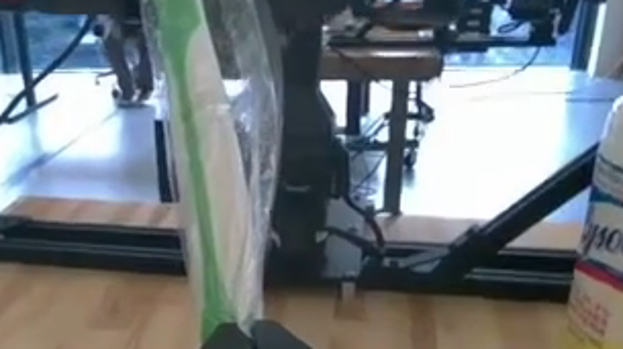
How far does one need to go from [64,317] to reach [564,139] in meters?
3.646

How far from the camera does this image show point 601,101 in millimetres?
4632

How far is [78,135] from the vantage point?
387.3 cm

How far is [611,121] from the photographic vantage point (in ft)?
1.483

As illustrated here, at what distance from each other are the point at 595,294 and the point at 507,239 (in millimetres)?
163

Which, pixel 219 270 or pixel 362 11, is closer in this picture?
pixel 219 270

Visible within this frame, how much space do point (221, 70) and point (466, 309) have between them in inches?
21.14

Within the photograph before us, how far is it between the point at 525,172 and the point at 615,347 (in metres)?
3.029

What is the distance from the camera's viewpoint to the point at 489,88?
484.2cm

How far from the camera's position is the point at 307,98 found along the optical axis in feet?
1.953

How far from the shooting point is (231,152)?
0.126 metres

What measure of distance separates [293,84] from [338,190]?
0.119m

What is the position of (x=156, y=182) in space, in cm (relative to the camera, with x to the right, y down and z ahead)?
(-74.8, 3.7, 311.6)

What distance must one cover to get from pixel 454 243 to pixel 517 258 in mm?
70

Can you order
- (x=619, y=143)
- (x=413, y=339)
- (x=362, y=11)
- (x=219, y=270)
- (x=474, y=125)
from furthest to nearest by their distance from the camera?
(x=474, y=125) > (x=413, y=339) > (x=619, y=143) > (x=362, y=11) > (x=219, y=270)

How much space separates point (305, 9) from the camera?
0.696 feet

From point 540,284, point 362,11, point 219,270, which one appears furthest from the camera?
point 540,284

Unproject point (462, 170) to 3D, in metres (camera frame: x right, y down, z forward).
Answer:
(0.707, -0.013, 3.379)

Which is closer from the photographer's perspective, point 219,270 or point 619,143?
point 219,270

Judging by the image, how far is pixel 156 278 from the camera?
2.178ft

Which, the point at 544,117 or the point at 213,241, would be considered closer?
the point at 213,241

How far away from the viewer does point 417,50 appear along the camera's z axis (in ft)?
6.359

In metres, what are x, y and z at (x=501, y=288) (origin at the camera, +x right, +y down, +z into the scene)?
(0.170, 0.106, 0.638)
